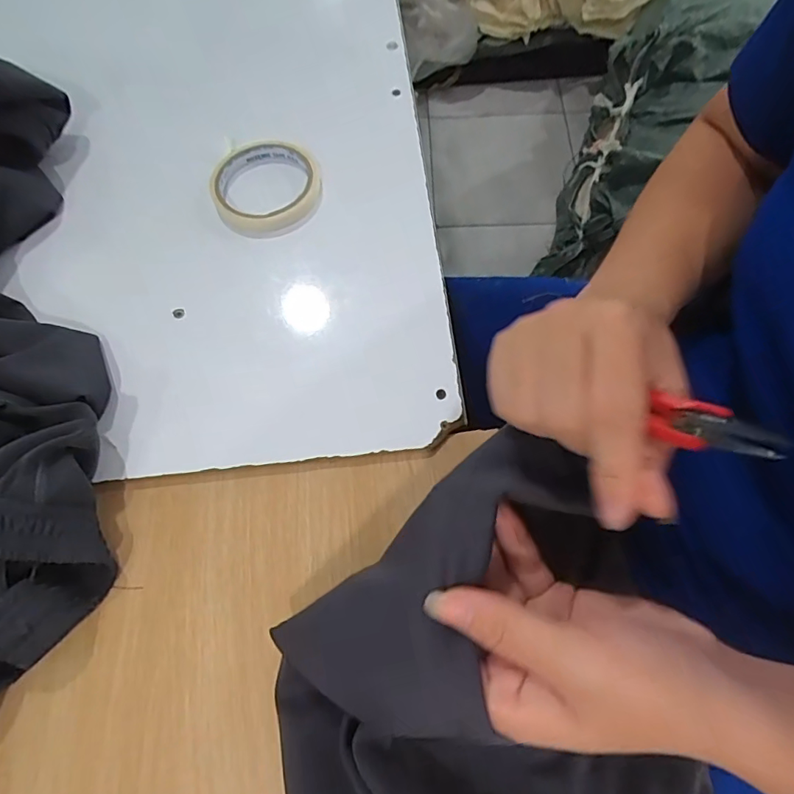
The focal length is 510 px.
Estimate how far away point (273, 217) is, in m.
0.435
